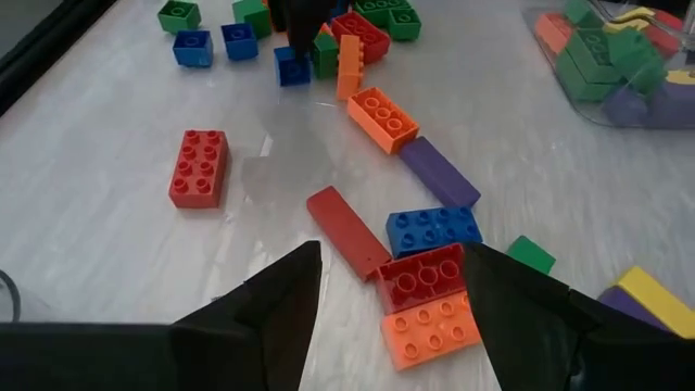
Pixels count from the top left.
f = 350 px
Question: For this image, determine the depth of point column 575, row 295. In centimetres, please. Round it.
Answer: Its depth is about 7 cm.

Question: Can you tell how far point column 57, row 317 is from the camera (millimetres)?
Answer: It's about 223 mm away.

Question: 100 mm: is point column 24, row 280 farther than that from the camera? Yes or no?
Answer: yes

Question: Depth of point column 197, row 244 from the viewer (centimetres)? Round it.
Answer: Approximately 26 cm.

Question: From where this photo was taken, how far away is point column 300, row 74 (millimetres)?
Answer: Close to 355 mm.

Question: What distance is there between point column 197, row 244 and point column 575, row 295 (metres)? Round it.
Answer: That's roughly 0.25 m.

